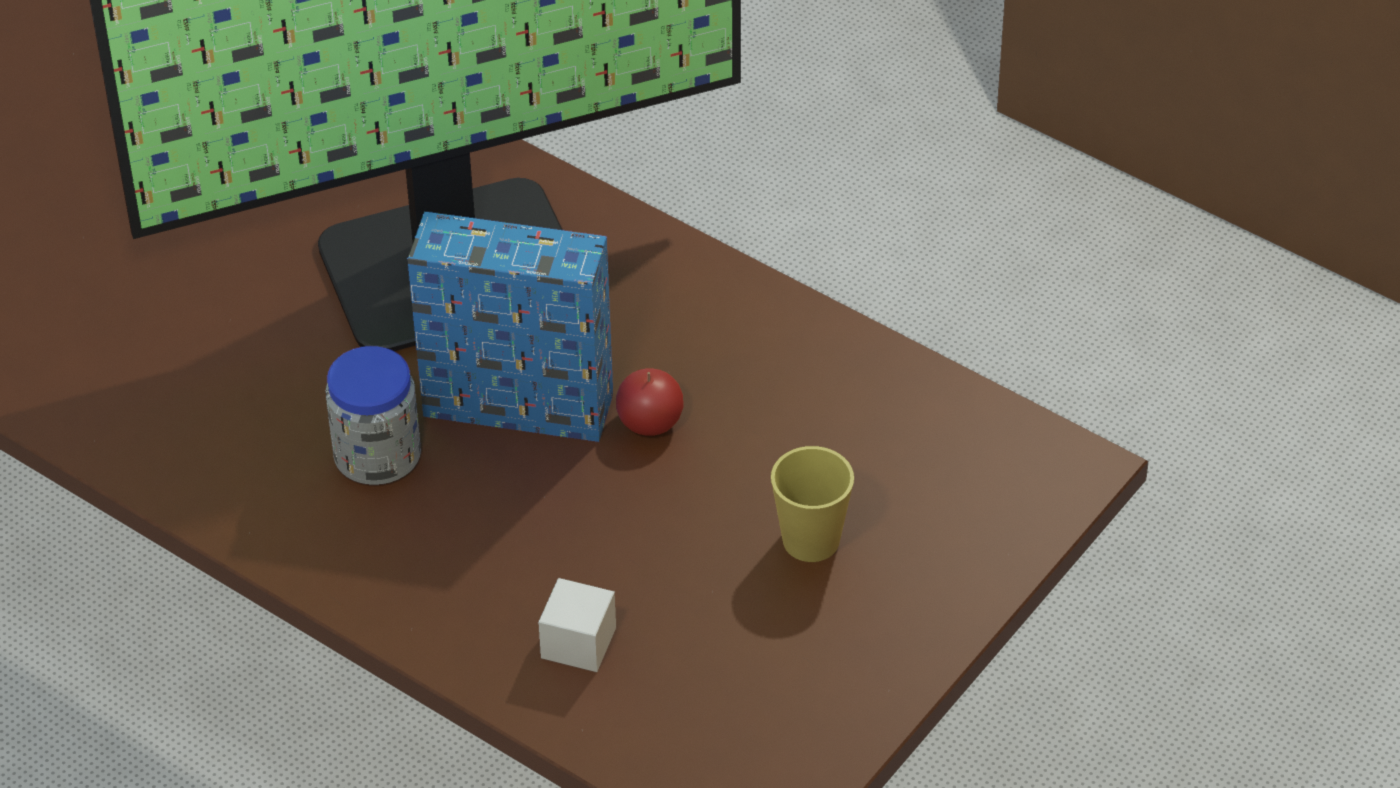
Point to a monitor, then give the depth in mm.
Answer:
(379,109), 3177 mm

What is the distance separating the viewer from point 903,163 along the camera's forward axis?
445.4 centimetres

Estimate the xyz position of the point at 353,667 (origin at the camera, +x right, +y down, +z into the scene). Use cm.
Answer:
(-37.6, 29.7, 393.4)

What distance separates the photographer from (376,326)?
329.2 cm

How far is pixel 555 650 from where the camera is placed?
119.27 inches

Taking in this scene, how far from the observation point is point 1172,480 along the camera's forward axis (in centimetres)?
410.3

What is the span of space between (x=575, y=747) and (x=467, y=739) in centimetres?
90.0

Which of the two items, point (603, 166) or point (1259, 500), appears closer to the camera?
point (1259, 500)

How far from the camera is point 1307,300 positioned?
429.0cm

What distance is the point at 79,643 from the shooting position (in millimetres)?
3960

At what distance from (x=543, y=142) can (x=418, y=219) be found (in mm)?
1193

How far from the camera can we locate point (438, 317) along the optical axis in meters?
3.128

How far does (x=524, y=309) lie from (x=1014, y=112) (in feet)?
4.980

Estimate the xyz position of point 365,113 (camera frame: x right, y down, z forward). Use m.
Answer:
(-0.293, -0.246, 3.174)

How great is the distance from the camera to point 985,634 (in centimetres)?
305.7

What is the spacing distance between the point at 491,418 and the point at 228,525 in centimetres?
25.2

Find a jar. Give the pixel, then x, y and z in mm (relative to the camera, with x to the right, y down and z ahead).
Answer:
(373, 415), at (-280, 18, 3110)

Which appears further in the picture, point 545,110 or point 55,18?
point 55,18
